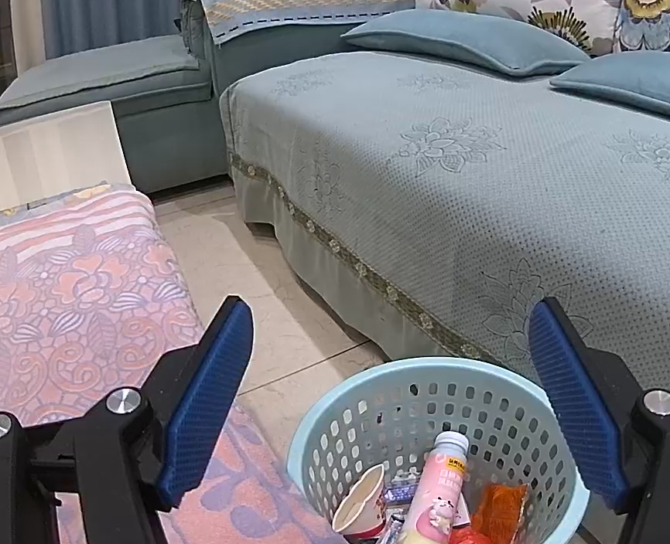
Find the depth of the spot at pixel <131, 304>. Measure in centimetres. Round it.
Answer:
37 centimetres or so.
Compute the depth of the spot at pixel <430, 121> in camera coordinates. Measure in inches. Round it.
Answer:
26 inches.
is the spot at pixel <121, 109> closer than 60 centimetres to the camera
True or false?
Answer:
False.
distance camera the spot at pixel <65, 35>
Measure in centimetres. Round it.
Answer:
Around 183 centimetres.
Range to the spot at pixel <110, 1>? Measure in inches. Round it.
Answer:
73 inches or so.
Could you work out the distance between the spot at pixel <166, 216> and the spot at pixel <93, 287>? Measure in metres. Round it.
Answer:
1.05 metres
